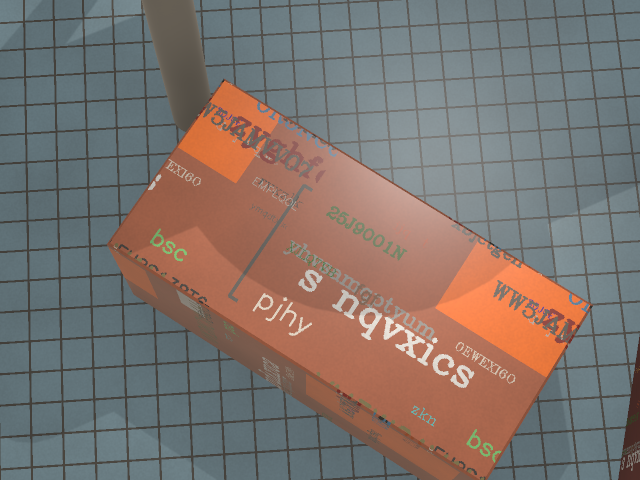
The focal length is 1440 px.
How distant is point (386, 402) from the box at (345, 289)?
approx. 1.4 inches
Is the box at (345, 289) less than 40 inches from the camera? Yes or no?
yes
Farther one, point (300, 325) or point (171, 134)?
point (171, 134)
